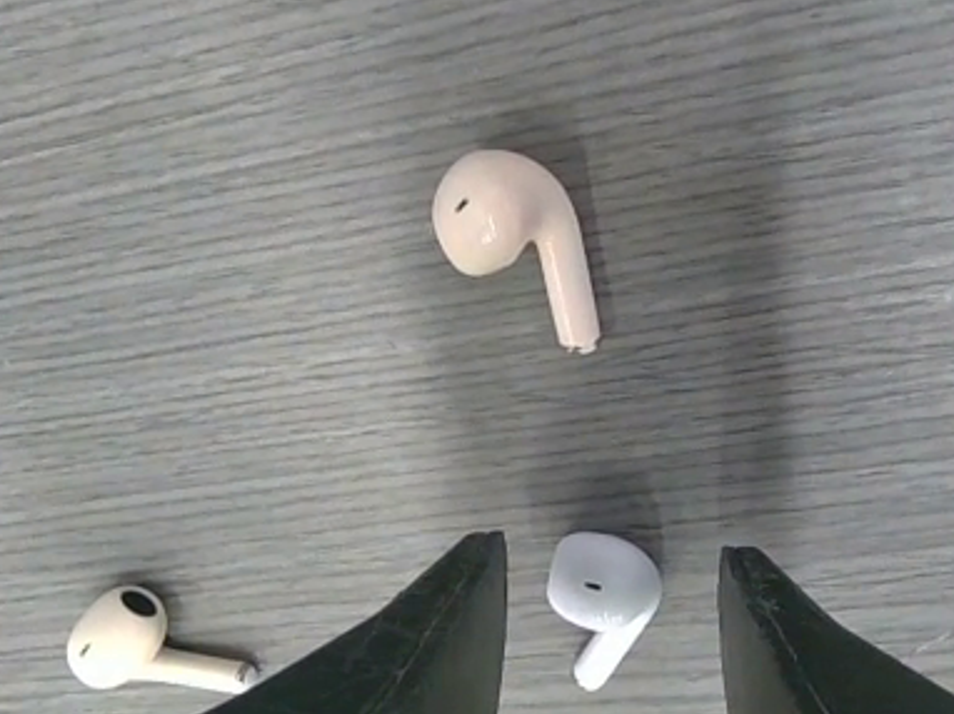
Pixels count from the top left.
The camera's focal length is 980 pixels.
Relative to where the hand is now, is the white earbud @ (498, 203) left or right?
left
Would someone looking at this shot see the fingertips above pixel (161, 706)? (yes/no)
yes
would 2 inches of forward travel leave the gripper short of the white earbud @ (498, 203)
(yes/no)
no
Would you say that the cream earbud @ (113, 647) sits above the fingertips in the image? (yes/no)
no
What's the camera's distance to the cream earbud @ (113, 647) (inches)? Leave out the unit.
6.6
